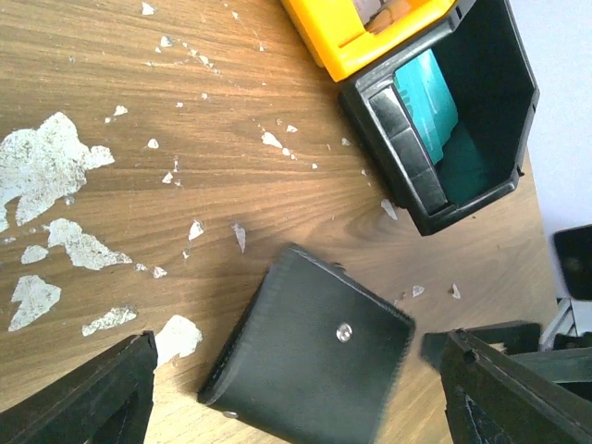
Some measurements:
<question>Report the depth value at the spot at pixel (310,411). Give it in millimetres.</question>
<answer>roughly 166 mm</answer>
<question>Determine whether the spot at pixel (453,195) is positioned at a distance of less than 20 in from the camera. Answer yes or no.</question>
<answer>yes</answer>
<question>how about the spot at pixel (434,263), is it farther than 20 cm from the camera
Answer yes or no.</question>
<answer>yes</answer>
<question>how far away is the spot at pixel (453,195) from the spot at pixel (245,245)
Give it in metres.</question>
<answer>roughly 0.157 m</answer>
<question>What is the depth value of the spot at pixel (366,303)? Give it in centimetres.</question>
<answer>roughly 18.4 cm</answer>
